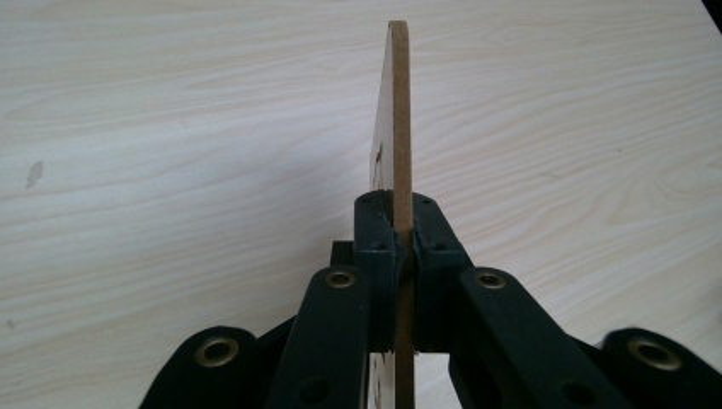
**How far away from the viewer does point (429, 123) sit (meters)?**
0.292 meters.

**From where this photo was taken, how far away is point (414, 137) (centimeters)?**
28.5 centimeters.

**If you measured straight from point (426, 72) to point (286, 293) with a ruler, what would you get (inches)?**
8.2 inches.

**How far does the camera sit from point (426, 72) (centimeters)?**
30.5 centimeters.

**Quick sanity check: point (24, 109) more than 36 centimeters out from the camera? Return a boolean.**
False

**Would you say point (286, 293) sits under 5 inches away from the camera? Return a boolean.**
False

